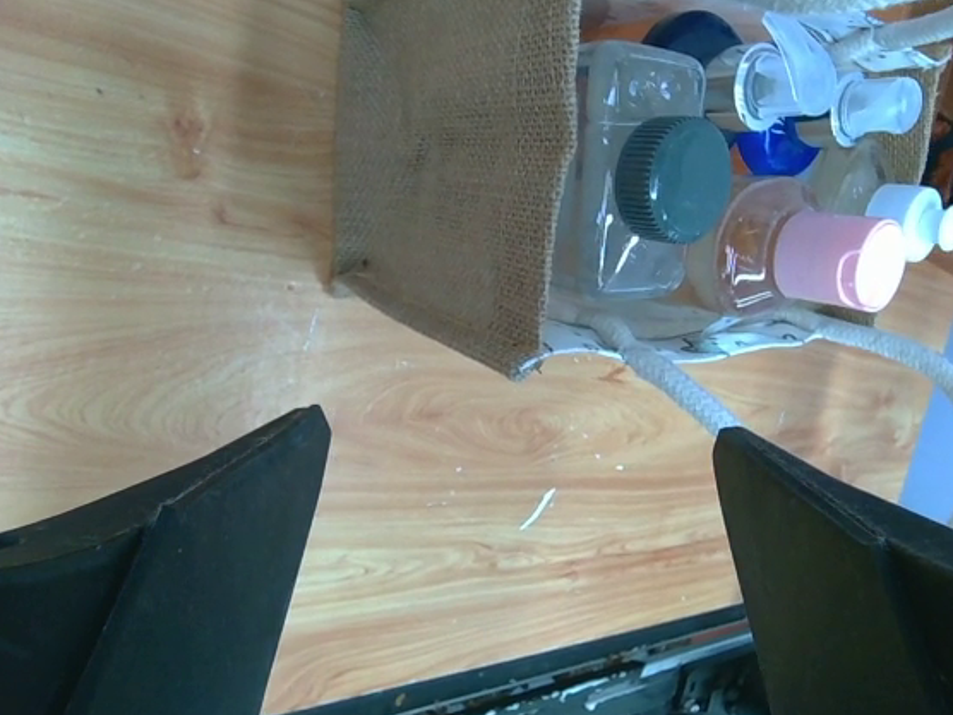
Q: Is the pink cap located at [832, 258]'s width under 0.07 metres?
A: yep
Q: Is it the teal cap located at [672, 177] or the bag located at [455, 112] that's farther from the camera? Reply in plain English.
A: Between the teal cap located at [672, 177] and the bag located at [455, 112], the object deeper in the scene is the bag.
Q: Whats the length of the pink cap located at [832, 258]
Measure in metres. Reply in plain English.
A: The longest measurement of the pink cap located at [832, 258] is around 0.041 metres.
